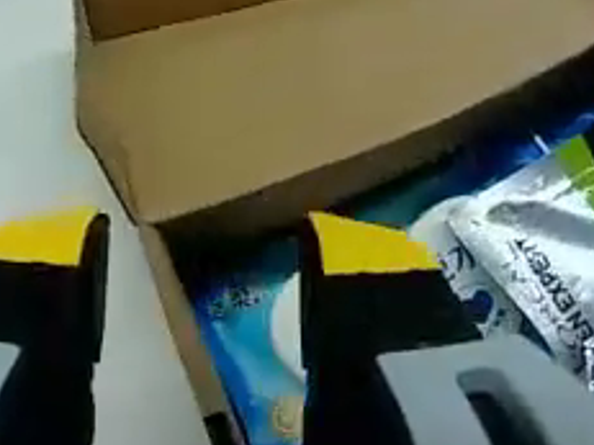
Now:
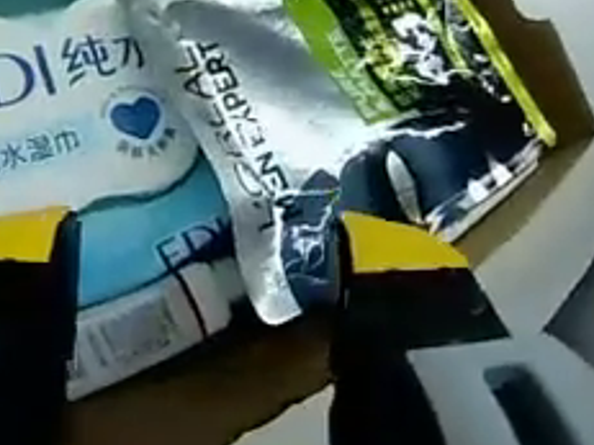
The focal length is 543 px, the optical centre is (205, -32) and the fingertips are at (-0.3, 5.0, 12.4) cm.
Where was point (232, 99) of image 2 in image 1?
[547, 277]
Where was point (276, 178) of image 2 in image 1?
[585, 329]
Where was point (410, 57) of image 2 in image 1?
out of view
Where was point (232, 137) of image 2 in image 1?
[550, 307]
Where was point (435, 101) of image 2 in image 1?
out of view
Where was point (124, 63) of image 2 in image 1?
[460, 267]
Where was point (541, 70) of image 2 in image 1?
out of view
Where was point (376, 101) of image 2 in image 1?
out of view
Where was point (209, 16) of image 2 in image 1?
[519, 213]
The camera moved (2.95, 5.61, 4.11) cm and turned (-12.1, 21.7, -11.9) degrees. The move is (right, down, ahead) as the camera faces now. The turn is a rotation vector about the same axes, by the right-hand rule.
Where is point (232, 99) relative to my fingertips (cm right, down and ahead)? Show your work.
Same point in image 1: (547, 277)
Lens distortion: too large to triangulate
Depth ≈ 16.5 cm
Right of the camera = (x − centre x) × depth / focal length = (232 − 205) × 16.5 / 543 = 0.8 cm
Down from the camera = (y − centre y) × depth / focal length = (99 − (-32)) × 16.5 / 543 = 4.0 cm
Offset = (right, down, depth) − fingertips = (0.8, 4.0, 16.5) − (-0.3, 5.0, 12.4) = (1.1, -1.0, 4.1) cm
Between the fingers? no
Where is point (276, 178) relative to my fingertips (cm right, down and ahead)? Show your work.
Same point in image 1: (585, 329)
Lens distortion: too large to triangulate
Depth ≈ 14.8 cm
Right of the camera ≈ 2.0 cm
Down from the camera ≈ 6.1 cm
Offset = (right, down, depth) − fingertips = (2.0, 6.1, 14.8) − (-0.3, 5.0, 12.4) = (2.3, 1.1, 2.4) cm
Between the fingers? no
